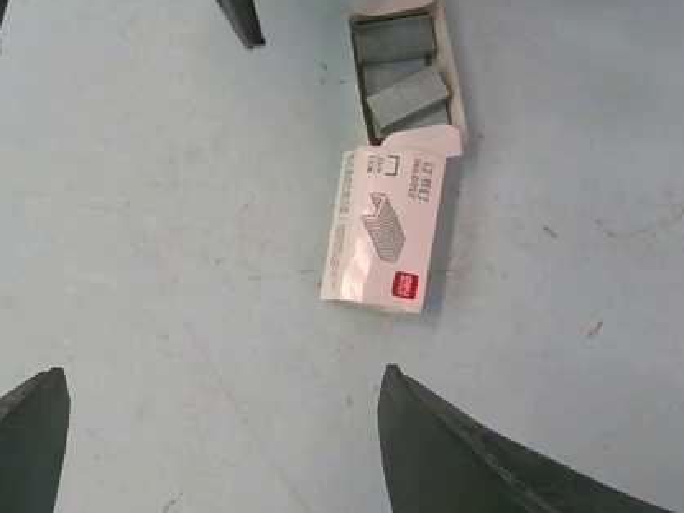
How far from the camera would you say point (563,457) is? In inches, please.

10.1 in

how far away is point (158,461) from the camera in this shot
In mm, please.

249 mm

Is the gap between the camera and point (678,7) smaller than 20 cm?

Nope

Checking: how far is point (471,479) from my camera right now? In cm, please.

9.5 cm

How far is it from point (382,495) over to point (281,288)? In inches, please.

3.2 in

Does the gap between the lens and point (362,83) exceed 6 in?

Yep

